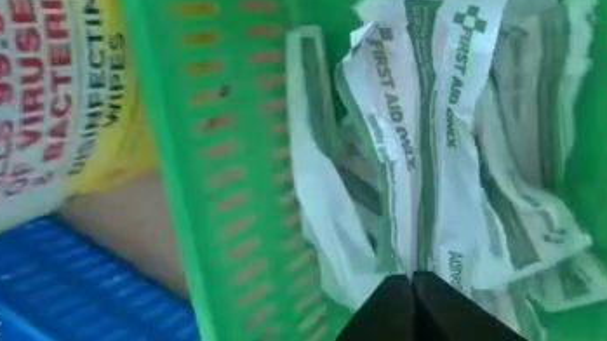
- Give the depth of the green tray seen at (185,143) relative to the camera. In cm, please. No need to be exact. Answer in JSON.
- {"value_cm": 14}
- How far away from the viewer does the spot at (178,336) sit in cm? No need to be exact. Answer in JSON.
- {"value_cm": 20}
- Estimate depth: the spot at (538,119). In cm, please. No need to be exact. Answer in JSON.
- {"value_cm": 14}
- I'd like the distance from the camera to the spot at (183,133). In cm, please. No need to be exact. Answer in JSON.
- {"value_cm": 14}
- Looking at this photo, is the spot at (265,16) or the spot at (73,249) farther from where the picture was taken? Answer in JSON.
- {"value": "spot at (73,249)"}
